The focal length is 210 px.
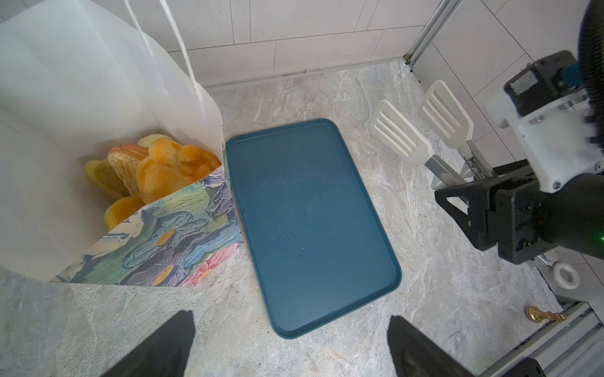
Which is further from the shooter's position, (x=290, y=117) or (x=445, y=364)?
(x=290, y=117)

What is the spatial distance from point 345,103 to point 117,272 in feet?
1.826

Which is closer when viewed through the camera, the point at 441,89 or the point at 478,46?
the point at 441,89

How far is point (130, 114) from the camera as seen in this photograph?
0.924ft

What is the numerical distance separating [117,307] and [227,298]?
16.8 centimetres

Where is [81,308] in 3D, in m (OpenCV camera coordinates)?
(-0.326, 0.157, 0.327)

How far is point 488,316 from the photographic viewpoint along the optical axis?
0.429m

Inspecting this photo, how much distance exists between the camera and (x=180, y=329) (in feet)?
0.256

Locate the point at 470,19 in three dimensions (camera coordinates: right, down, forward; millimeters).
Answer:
(445, -421, 527)

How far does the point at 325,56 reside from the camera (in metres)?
0.571

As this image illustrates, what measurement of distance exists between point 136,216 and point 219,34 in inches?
17.49

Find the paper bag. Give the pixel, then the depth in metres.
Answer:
[81, 98], 0.227 metres

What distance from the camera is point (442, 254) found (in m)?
0.457

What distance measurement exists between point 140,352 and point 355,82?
0.663 m

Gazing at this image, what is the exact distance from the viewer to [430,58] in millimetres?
640

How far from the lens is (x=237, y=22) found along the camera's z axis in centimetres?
42.6

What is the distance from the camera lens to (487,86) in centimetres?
53.6
